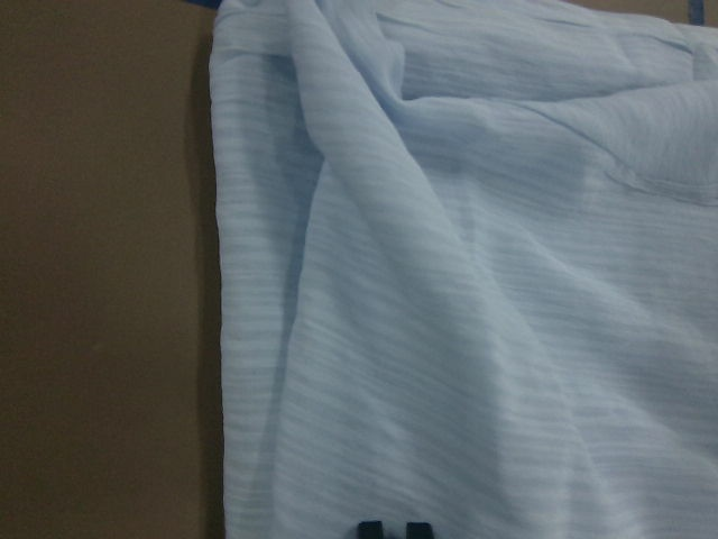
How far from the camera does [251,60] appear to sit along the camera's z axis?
18.9cm

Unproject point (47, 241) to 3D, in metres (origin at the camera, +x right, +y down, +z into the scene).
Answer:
(-0.102, -0.010, 0.171)

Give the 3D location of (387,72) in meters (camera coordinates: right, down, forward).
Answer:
(0.010, -0.069, 0.181)

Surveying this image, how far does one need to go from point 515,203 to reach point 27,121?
182mm

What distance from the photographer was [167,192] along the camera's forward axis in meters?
0.184

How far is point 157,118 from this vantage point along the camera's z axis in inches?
7.35

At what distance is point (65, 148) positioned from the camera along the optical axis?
0.177 meters

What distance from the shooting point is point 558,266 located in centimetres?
21.4

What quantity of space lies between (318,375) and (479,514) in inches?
2.41

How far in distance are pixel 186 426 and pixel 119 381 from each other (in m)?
0.026

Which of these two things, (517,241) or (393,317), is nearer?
(393,317)

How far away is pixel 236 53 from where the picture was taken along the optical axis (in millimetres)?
188

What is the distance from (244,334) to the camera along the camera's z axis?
0.568ft

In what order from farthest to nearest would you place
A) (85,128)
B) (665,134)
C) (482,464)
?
(665,134), (85,128), (482,464)

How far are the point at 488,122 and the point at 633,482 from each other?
14.7 cm

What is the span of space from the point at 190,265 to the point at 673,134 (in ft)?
0.710

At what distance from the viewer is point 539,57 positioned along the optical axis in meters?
0.223

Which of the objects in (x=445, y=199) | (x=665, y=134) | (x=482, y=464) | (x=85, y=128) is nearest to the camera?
(x=482, y=464)

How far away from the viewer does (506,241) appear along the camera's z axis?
0.211 m

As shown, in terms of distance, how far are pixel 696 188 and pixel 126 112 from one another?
0.249 m

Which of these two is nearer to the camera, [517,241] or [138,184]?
[138,184]

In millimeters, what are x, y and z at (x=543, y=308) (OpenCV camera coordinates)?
(74, 14, 210)
